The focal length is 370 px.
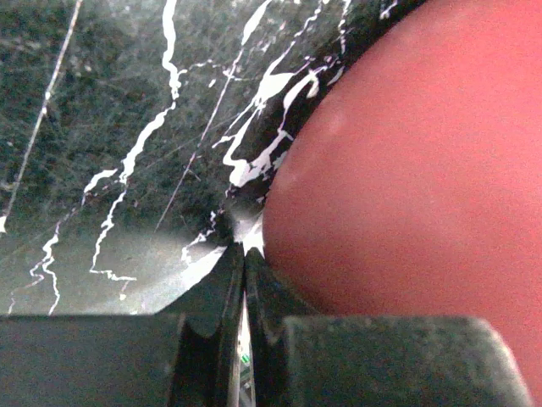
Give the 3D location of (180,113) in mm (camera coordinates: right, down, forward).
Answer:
(-19, -19, 78)

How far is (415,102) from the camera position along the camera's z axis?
0.083 m

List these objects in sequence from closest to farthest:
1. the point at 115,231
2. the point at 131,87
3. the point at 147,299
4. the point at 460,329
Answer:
the point at 460,329
the point at 131,87
the point at 115,231
the point at 147,299

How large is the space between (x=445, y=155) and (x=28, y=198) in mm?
86

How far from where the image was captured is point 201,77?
7.4cm

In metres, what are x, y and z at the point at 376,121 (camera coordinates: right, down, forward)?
(0.025, -0.019, 0.088)

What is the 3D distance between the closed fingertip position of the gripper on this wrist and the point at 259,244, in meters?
0.014

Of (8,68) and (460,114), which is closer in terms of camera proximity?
(8,68)

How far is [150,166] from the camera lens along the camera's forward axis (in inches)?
3.27

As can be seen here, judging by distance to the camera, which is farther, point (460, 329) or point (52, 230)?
point (52, 230)

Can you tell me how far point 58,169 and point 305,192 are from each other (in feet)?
0.201

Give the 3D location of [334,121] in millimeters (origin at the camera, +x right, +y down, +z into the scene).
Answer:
(16, -21, 96)

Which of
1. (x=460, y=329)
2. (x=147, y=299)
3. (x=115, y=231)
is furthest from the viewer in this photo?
(x=147, y=299)

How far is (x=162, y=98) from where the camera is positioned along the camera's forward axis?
72 mm

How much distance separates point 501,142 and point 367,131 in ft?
0.091

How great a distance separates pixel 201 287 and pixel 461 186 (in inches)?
2.59

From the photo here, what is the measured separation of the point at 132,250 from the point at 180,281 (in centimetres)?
4.1

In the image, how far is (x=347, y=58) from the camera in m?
0.102

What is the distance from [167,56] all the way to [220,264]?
68mm

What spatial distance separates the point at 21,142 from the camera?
2.32 inches

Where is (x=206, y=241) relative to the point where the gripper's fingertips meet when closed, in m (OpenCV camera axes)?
(-0.012, -0.006, -0.020)

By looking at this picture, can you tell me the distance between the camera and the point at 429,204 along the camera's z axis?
0.083 m

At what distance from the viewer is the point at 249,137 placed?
100 millimetres

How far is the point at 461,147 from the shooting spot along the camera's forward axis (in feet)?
0.259

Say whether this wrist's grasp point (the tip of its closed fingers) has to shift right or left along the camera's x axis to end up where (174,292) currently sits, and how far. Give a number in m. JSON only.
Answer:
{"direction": "left", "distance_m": 0.027}
